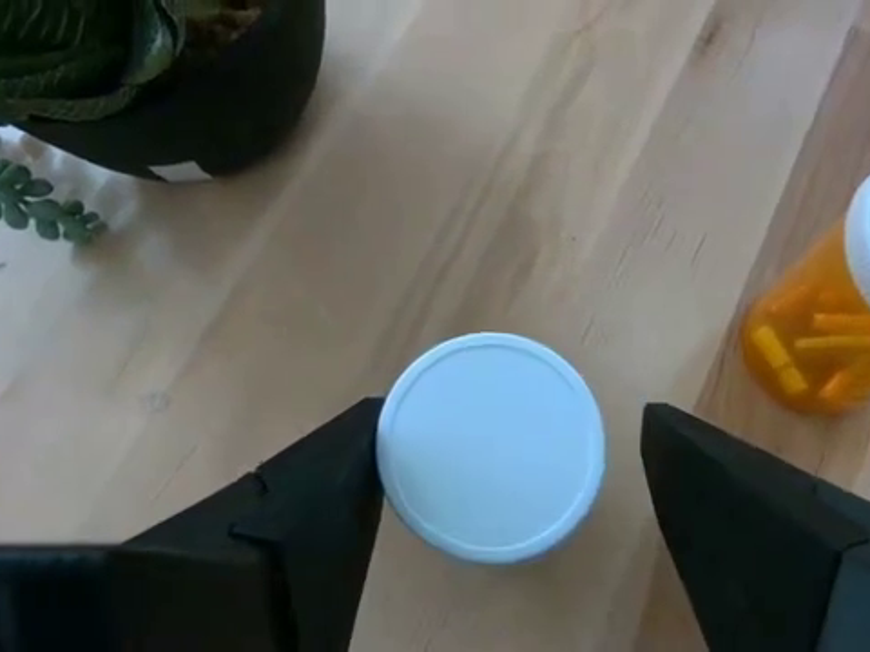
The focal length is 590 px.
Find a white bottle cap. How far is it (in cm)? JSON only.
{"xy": [492, 442], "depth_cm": 9.4}
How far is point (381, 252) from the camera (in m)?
0.176
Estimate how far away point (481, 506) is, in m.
0.091
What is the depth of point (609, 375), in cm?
16.1
